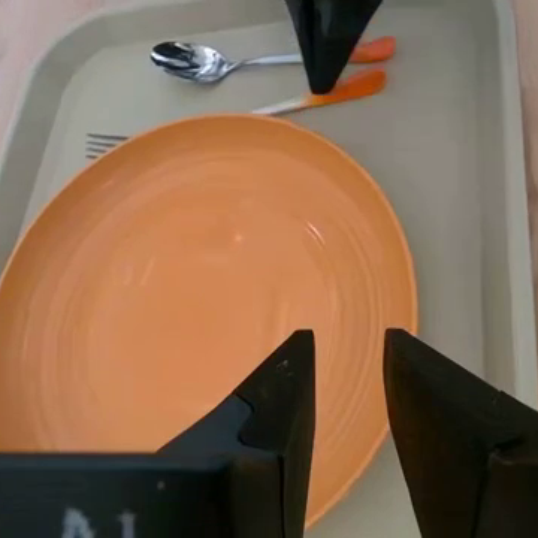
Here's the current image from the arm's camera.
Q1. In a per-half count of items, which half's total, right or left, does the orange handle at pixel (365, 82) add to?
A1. Right

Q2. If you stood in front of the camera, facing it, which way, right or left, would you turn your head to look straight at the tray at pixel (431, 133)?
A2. Left

